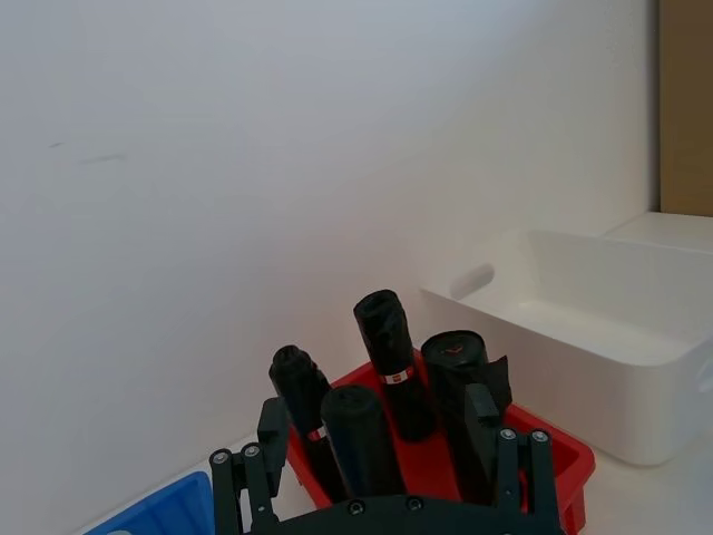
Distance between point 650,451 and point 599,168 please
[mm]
Close to 546 mm.

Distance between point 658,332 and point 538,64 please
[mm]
Close to 409 mm.

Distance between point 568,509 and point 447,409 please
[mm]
Close to 117 mm.

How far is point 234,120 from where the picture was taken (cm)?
Somewhere near 46.2 cm.

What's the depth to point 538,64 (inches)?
Depth: 25.3 in.

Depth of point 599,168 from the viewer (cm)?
Depth: 75.4 cm.

